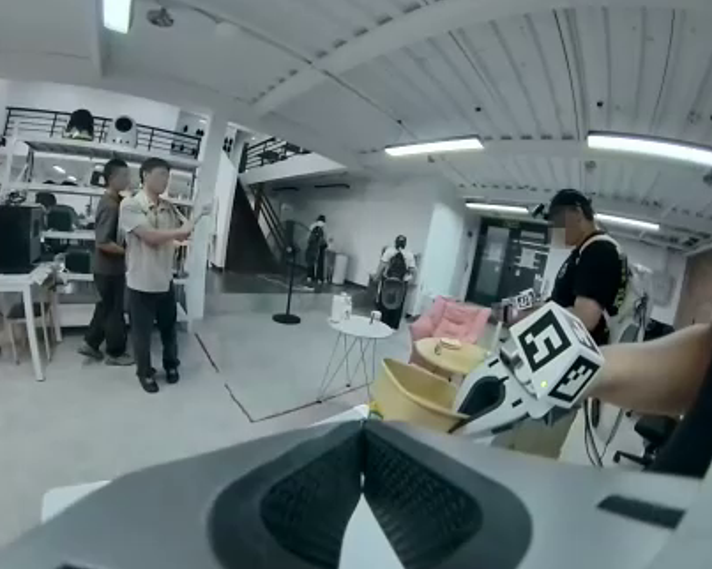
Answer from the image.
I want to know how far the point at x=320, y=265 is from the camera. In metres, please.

5.41 metres

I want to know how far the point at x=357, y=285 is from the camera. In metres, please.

5.41 metres

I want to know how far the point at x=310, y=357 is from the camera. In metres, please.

2.73 metres

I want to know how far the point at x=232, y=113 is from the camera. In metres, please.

2.83 metres

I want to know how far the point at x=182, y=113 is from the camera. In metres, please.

6.68 metres

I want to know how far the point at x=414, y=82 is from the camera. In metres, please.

2.11 metres

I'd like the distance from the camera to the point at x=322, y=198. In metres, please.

5.69 metres

